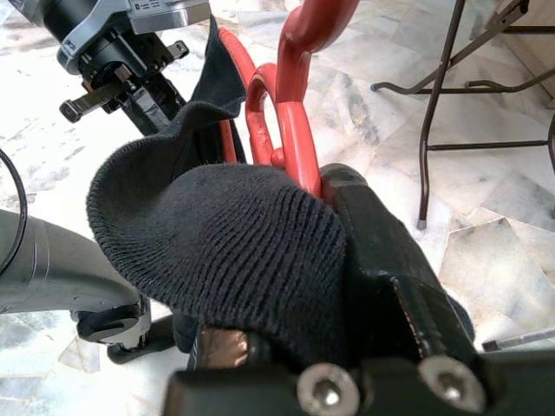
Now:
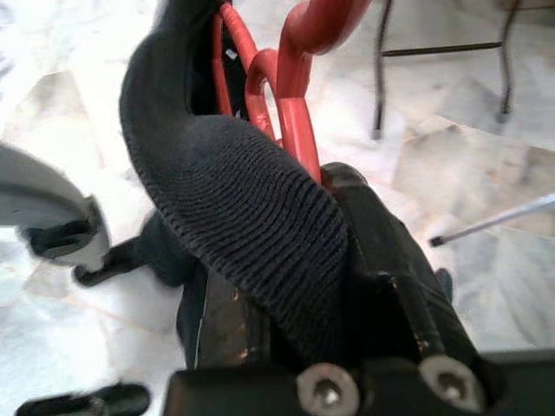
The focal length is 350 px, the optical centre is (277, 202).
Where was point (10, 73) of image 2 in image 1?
[86, 151]
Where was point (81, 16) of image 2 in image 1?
hidden
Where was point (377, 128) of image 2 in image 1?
[422, 218]
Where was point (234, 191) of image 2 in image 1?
moved
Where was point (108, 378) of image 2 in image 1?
out of view
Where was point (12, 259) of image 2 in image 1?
[55, 326]
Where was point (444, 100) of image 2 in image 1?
[491, 194]
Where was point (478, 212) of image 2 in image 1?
[537, 316]
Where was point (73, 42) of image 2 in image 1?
hidden
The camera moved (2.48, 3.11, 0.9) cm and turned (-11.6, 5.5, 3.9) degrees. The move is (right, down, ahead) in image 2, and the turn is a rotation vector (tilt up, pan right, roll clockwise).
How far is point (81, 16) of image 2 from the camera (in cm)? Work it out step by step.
In image 1: hidden, so can't triangulate
Depth by eye ≈ 104.6 cm
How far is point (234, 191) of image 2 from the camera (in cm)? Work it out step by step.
In image 1: it moved, so can't triangulate
Depth by eye ≈ 6.5 cm
